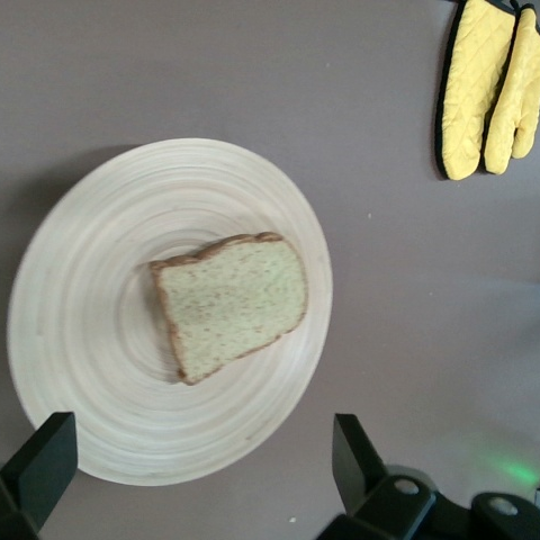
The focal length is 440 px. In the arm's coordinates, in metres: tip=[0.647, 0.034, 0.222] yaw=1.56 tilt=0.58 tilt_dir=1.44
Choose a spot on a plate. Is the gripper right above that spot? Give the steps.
Plate: pixel (93, 339)
Going straight down, the gripper lands at: (73, 323)
Gap right in the image ≈ 0.016 m
Gap up in the image ≈ -0.017 m
Image right, in the arm's axes = (cos(yaw), sin(yaw)) = (cos(1.56), sin(1.56)) = (0.011, 1.000)
Image up, in the arm's axes = (-sin(yaw), cos(yaw)) = (-1.000, 0.011)
Move = gap right · image right + gap up · image up = 0.016 · (0.011, 1.000) + (-0.017) · (-1.000, 0.011) = (0.017, 0.016) m
Target = tip + move = (0.647, 0.034) + (0.017, 0.016) = (0.664, 0.050) m
Distance to move = √(0.017² + 0.016²) = 0.023 m
Lined up (within 0.02 m)? 0.023 ≥ 0.02, so no
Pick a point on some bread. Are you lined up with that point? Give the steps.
Bread: pixel (232, 303)
Going straight down, the gripper lands at: (73, 323)
Gap right in the image ≈ 0.138 m
Gap up in the image ≈ -0.001 m
Image right, in the arm's axes = (cos(yaw), sin(yaw)) = (cos(1.56), sin(1.56)) = (0.011, 1.000)
Image up, in the arm's axes = (-sin(yaw), cos(yaw)) = (-1.000, 0.011)
Move = gap right · image right + gap up · image up = 0.138 · (0.011, 1.000) + (-0.001) · (-1.000, 0.011) = (0.003, 0.138) m
Target = tip + move = (0.647, 0.034) + (0.003, 0.138) = (0.650, 0.172) m
Distance to move = √(0.003² + 0.138²) = 0.138 m
Lined up (within 0.02 m)? 0.138 ≥ 0.02, so no
